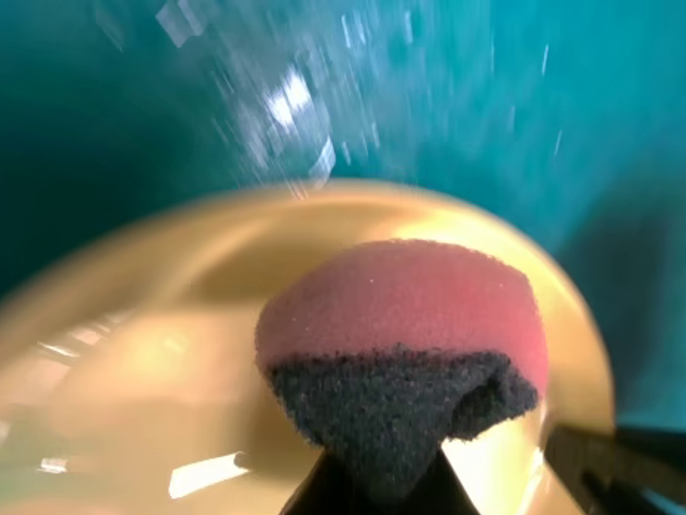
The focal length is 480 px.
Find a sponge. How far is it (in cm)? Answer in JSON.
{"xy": [401, 348], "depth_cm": 7.0}
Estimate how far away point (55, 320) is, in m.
0.103
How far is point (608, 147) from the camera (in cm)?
14.8
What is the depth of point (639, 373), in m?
0.181
